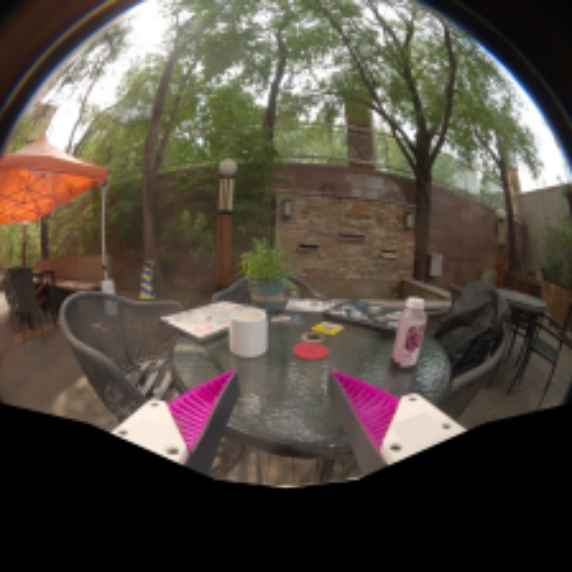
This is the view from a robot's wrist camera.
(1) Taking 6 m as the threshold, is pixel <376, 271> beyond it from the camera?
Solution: no
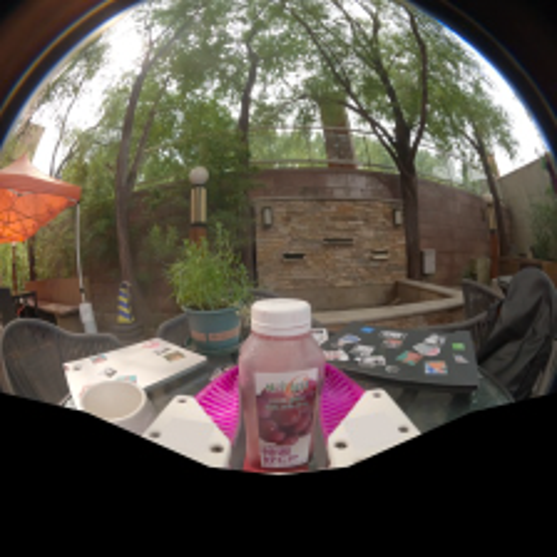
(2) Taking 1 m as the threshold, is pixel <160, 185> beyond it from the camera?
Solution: yes
